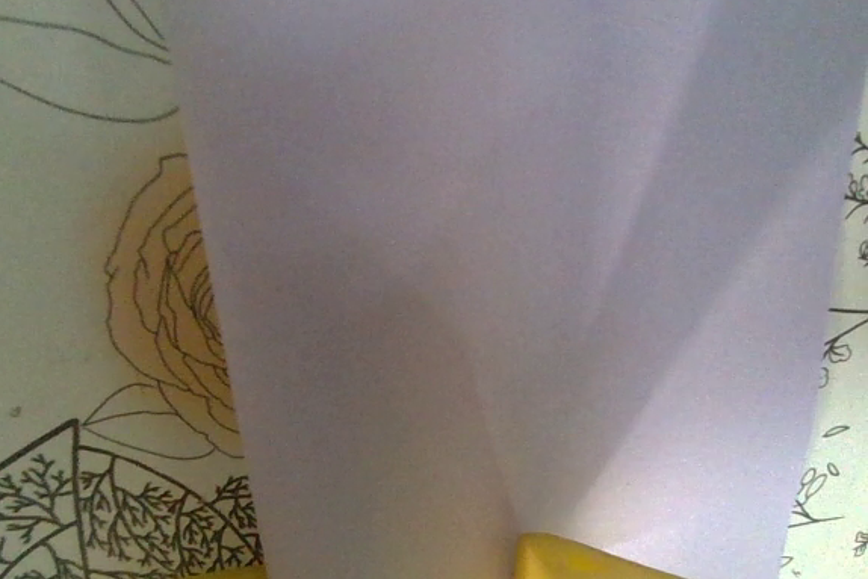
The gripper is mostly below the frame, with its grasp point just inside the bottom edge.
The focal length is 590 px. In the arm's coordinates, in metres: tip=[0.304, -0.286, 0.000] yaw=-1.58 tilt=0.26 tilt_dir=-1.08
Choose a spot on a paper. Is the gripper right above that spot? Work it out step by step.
Paper: pixel (520, 227)
Going straight down, the gripper lands at: (400, 565)
Gap right in the image ≈ 0.016 m
Gap up in the image ≈ 0.052 m
Image right, in the arm's axes = (cos(yaw), sin(yaw)) = (cos(-1.58), sin(-1.58)) = (-0.009, -1.000)
Image up, in the arm's axes = (-sin(yaw), cos(yaw)) = (1.000, -0.009)
Move = gap right × image right + gap up × image up = 0.016 × (-0.009, -1.000) + 0.052 × (1.000, -0.009) = (0.052, -0.016) m
Goal = tip + move = (0.304, -0.286) + (0.052, -0.016) = (0.356, -0.302) m
Distance to move = √(0.052² + (-0.016)²) = 0.054 m
Lined up (within 0.02 m)? 0.054 ≥ 0.02, so no
